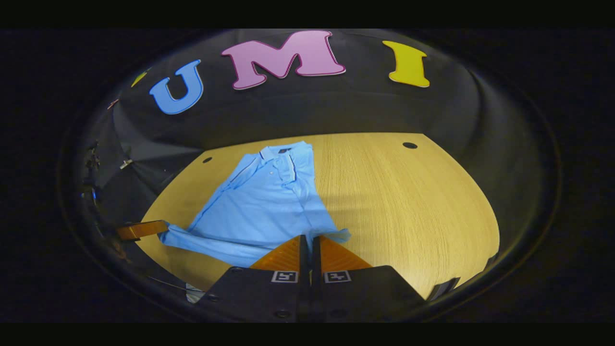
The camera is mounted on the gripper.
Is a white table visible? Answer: No
Point to the shirt, then give the depth in cm. Don't guess: give "unknown" if it isn't shown. Answer: (259, 206), 31.8 cm
